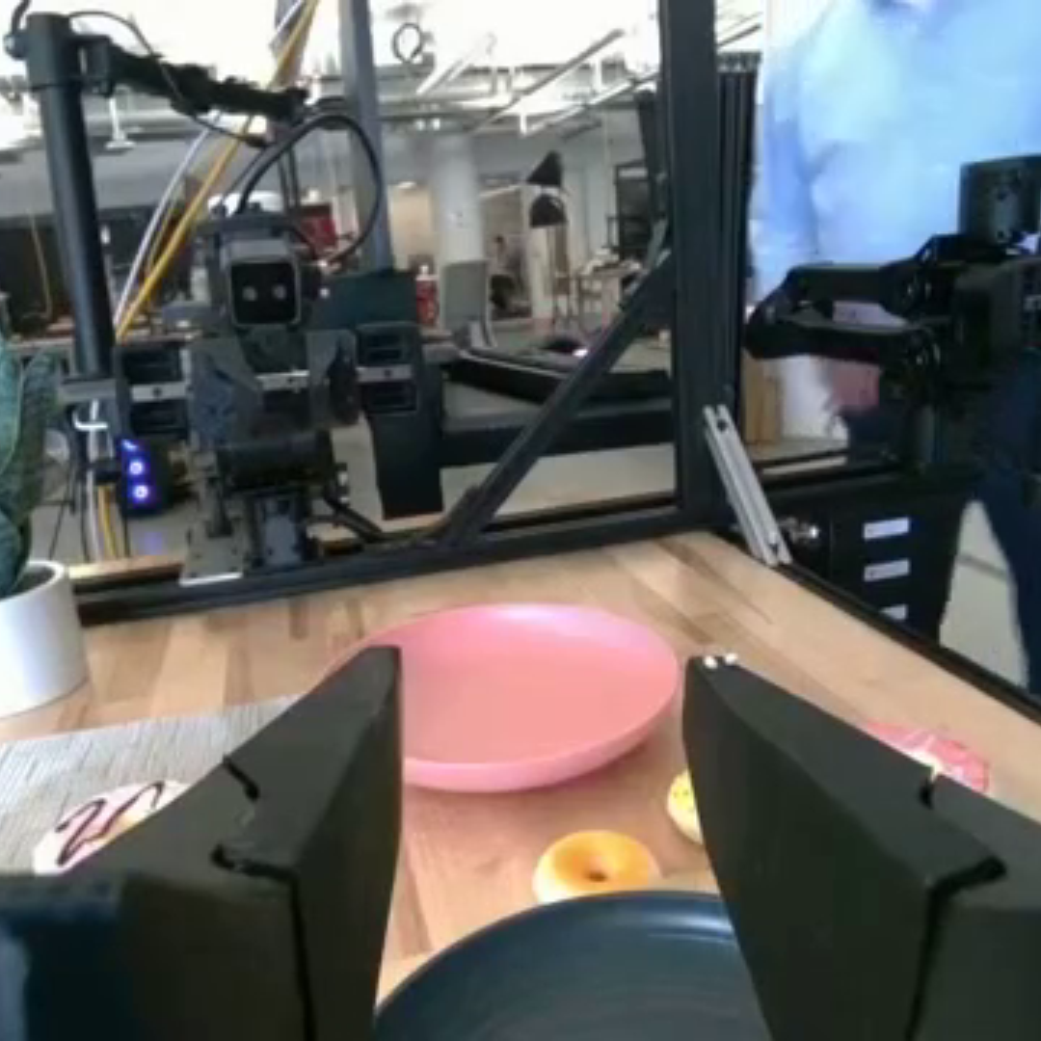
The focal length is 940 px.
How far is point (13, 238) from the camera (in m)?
3.736
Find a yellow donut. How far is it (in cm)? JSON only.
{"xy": [594, 863], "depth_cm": 36.6}
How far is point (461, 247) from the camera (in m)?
4.010
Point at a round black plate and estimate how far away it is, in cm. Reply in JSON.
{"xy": [600, 967], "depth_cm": 30.0}
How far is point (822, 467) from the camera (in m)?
0.817
